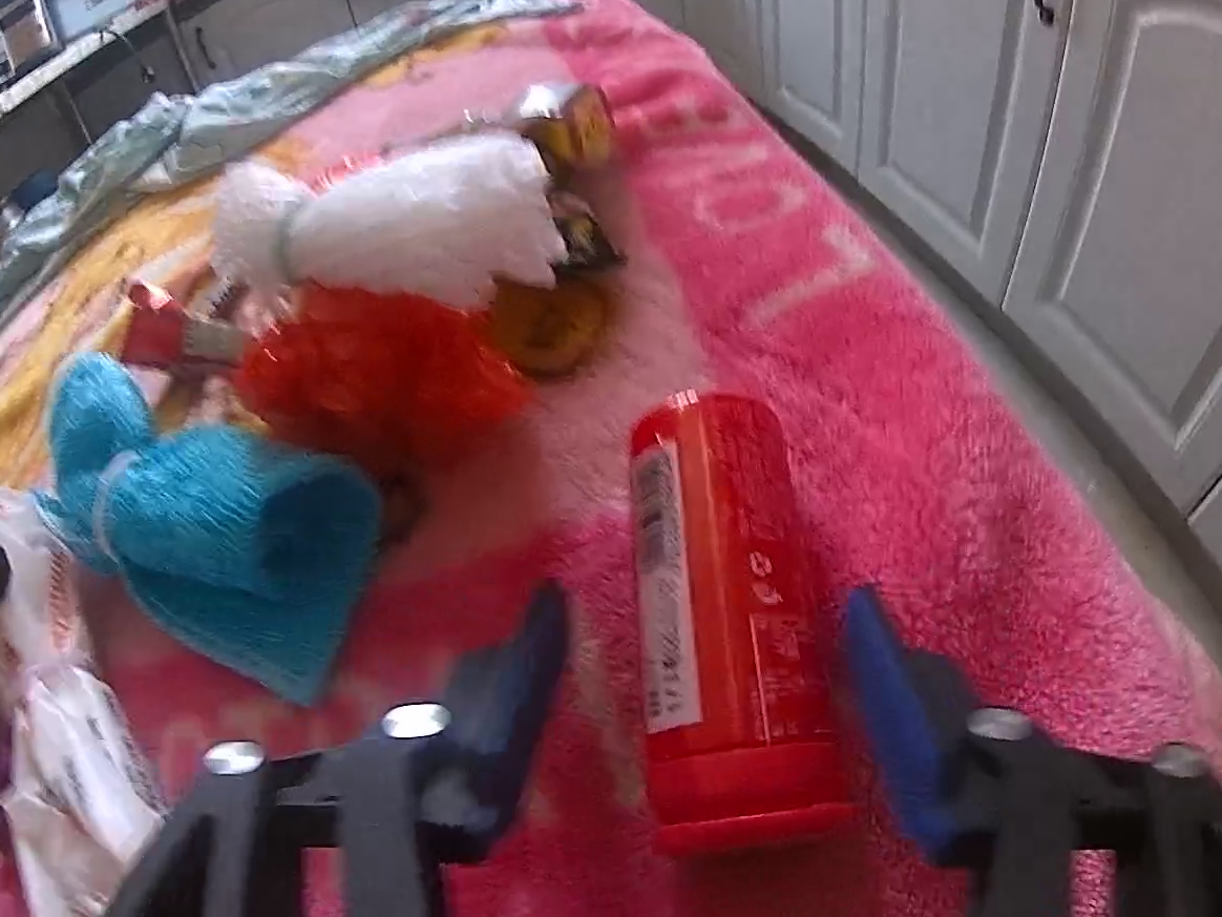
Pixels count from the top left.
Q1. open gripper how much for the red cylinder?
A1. 1.2 inches.

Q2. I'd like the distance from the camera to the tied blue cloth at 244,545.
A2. 4.4 inches.

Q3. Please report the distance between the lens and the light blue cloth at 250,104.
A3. 15.6 inches.

